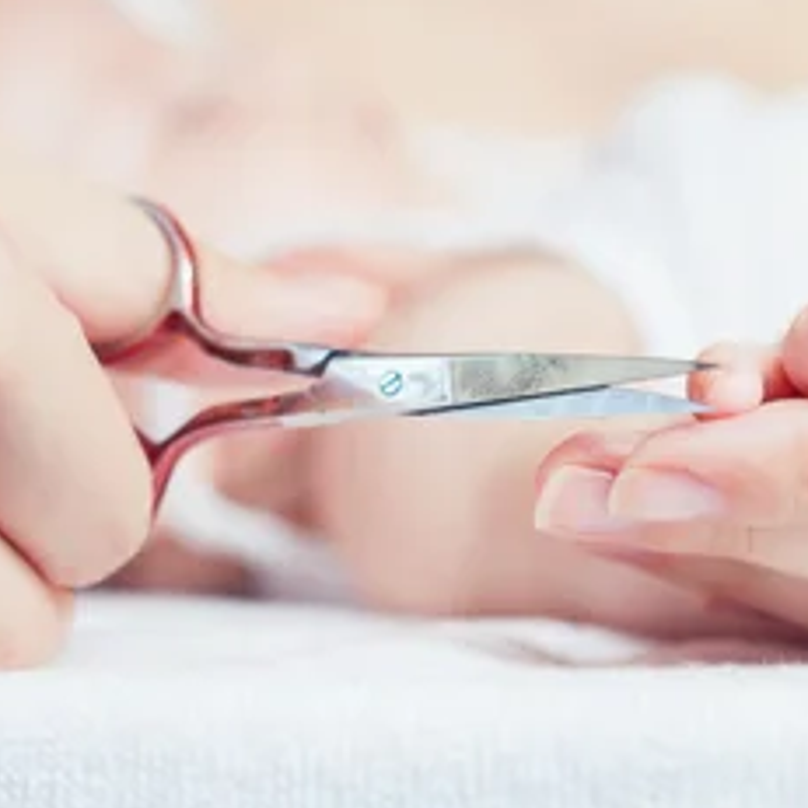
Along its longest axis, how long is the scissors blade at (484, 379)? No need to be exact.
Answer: 5 centimeters
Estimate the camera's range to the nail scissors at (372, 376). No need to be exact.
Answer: 43 centimeters
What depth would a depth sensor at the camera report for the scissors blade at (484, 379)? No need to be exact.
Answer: 42 centimeters
